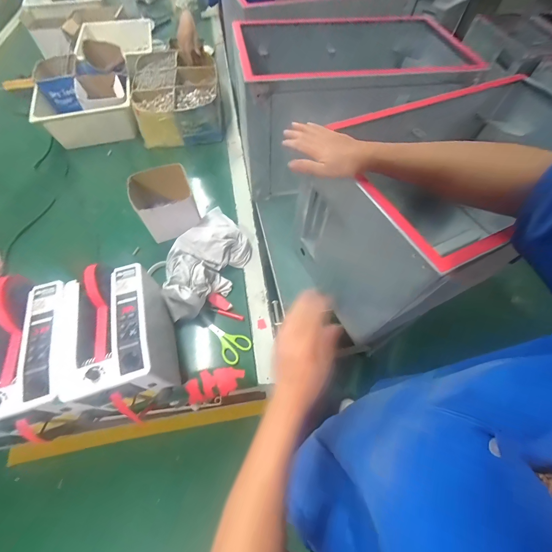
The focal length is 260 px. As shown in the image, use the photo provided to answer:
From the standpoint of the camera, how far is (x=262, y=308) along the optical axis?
59.2cm

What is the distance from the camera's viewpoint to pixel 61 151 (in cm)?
85.6

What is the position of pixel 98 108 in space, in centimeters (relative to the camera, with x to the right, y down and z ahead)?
(-54.3, -51.4, 81.0)

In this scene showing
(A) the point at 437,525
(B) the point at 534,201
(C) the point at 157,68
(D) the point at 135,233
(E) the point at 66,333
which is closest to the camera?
(A) the point at 437,525

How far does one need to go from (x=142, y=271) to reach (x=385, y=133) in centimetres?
52.8

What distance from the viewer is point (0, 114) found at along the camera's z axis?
100.5cm

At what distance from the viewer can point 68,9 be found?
4.243 feet

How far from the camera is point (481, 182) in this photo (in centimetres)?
33.7

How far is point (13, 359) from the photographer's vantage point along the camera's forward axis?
419 millimetres

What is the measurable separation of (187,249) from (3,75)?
1.241 metres

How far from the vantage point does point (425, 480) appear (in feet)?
0.608

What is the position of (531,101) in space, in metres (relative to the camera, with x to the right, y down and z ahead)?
(0.571, -0.390, 0.591)

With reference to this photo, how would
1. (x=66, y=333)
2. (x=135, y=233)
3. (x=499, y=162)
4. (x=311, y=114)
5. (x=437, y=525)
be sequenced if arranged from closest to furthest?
1. (x=437, y=525)
2. (x=499, y=162)
3. (x=66, y=333)
4. (x=311, y=114)
5. (x=135, y=233)

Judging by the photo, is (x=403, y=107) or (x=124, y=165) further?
(x=124, y=165)

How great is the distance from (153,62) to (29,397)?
1.102 metres

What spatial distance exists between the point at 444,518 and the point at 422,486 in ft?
0.072

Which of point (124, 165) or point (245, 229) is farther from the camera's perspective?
point (124, 165)

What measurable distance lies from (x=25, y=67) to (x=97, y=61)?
43.3 cm

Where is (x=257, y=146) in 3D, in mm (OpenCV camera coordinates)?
(-43, -308, 627)

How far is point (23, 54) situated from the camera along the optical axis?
107.8 centimetres

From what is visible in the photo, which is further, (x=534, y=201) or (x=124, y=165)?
(x=124, y=165)

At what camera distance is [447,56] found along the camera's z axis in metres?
0.778

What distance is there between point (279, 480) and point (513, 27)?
2.757m
